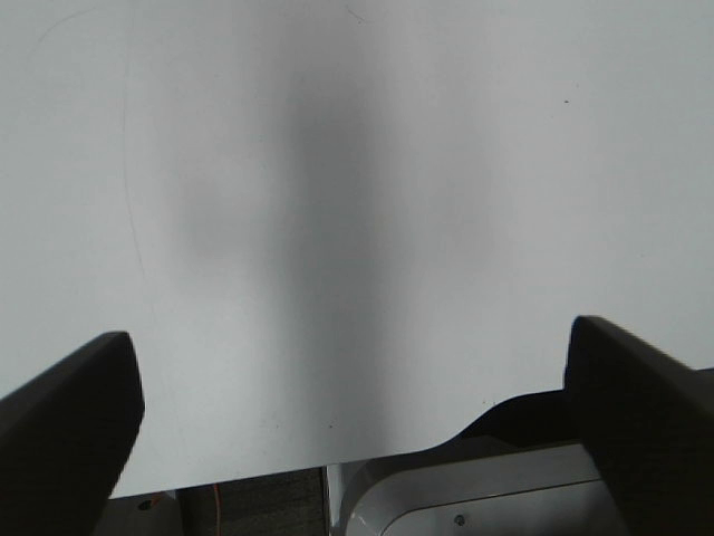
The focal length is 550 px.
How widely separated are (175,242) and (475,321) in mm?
165

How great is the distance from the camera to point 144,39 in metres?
0.26

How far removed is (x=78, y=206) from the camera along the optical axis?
26.4 centimetres

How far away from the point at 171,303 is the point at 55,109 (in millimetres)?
105

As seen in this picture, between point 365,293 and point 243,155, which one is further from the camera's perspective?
point 365,293

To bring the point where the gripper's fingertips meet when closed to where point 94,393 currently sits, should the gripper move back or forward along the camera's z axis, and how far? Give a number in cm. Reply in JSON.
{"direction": "back", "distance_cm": 1.9}

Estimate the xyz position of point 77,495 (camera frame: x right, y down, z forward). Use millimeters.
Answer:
(-48, 44, 96)

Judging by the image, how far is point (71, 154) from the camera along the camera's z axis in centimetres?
26.1

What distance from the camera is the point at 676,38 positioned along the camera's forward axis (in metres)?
0.30

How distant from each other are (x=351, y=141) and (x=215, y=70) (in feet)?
0.24

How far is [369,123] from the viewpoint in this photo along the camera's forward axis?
281 millimetres

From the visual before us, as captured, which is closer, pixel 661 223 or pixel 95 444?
pixel 95 444

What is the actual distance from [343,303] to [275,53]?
0.13m

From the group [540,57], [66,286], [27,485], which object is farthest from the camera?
[540,57]

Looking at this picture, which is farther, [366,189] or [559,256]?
[559,256]

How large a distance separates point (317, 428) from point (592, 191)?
19.9 cm

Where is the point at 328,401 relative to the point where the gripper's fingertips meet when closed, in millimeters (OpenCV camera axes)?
(-14, 54, 178)

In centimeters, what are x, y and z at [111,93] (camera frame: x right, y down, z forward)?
(-11.4, -7.0, 26.0)

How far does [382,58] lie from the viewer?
27.7 cm

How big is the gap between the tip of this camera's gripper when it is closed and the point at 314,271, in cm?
16.9

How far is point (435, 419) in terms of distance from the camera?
0.31 m

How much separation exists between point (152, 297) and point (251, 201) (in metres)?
0.07

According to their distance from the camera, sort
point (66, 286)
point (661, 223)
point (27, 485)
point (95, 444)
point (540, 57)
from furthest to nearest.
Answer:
point (661, 223)
point (540, 57)
point (66, 286)
point (95, 444)
point (27, 485)

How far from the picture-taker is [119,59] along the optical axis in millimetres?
258

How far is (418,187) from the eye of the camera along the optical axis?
29.0cm

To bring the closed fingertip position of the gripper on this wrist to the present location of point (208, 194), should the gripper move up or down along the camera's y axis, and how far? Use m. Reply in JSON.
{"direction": "up", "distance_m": 0.056}

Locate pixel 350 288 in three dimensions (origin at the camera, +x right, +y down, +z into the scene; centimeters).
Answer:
(-0.2, 2.4, 29.2)
